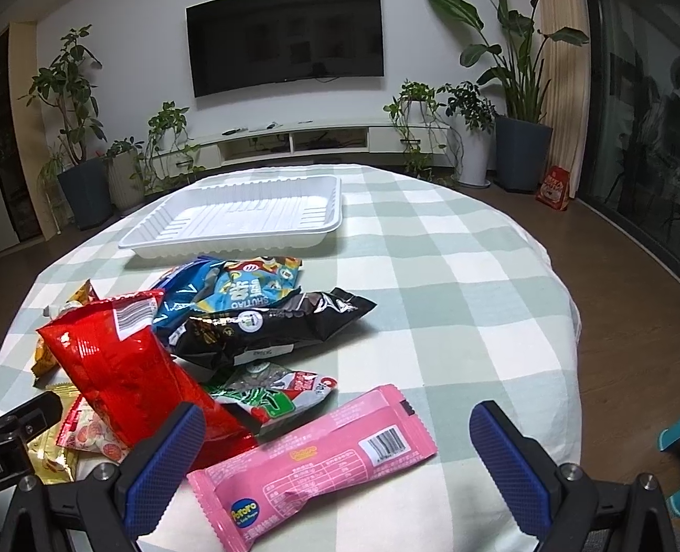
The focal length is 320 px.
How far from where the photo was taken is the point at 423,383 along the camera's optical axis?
19.2 cm

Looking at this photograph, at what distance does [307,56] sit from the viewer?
192.0 cm

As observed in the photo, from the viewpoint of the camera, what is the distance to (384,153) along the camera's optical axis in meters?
2.14

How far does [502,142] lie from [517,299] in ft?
7.48

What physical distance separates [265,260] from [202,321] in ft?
0.32

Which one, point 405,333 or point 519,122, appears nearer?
point 405,333

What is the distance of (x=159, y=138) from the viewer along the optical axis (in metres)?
1.92

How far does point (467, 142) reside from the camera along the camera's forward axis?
206.5 centimetres

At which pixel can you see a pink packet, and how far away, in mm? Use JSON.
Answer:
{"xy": [314, 466], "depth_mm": 128}

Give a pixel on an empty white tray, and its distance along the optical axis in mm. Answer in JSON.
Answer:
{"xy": [241, 218], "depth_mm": 442}

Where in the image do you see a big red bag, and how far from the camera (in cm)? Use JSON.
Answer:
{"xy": [125, 367], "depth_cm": 11.6}

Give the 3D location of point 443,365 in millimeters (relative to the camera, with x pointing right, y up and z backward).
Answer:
(70, -59, -204)

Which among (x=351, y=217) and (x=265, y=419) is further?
(x=351, y=217)

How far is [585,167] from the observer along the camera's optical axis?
6.997 ft

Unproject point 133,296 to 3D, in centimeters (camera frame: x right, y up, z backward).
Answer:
(-10.7, -0.8, -14.3)

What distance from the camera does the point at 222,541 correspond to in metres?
0.10

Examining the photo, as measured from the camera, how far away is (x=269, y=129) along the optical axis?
206.2 cm

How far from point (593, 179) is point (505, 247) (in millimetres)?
2847

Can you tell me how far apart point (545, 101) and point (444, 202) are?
244.4cm

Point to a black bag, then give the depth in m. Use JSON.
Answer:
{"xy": [272, 330], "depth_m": 0.201}

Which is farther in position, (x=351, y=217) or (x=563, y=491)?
(x=351, y=217)
